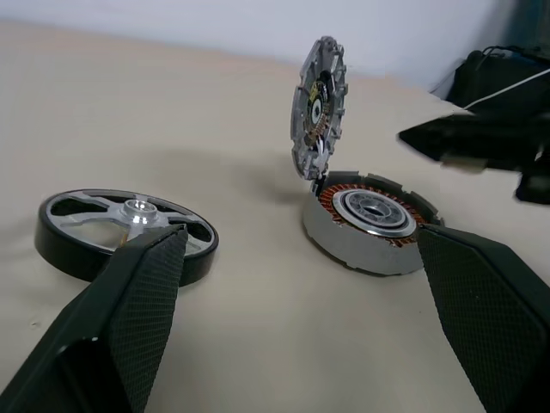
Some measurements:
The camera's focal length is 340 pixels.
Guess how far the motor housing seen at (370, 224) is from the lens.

The motor housing seen at (370, 224) has a depth from the camera of 21.7 centimeters.

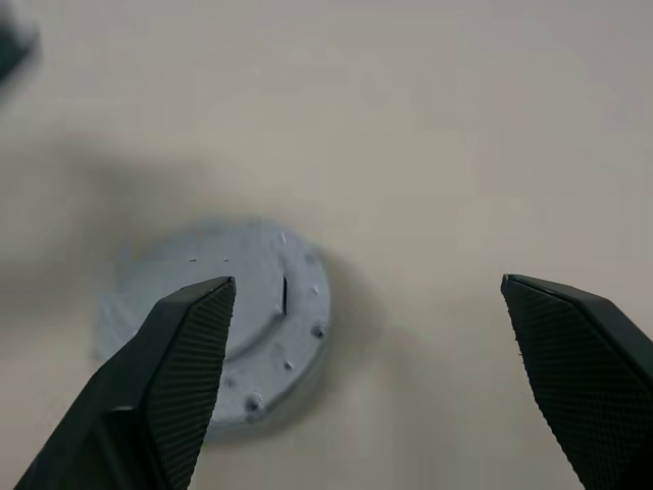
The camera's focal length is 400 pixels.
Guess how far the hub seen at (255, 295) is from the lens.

The hub seen at (255, 295) has a depth from the camera of 16.1 centimeters.

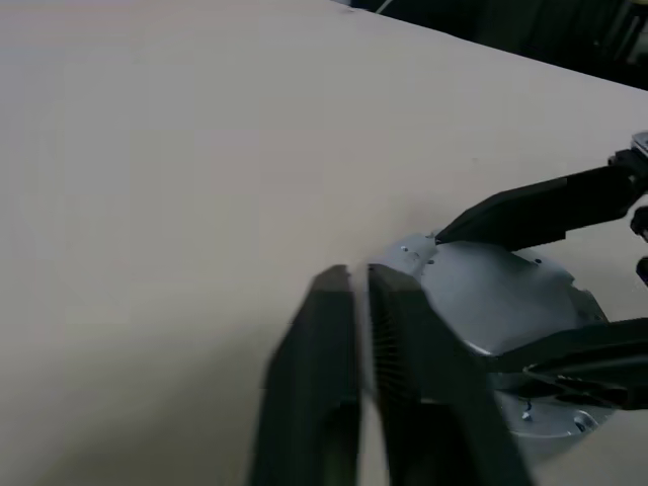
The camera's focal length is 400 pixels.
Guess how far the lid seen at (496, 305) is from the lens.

The lid seen at (496, 305) has a depth from the camera of 16.2 centimeters.

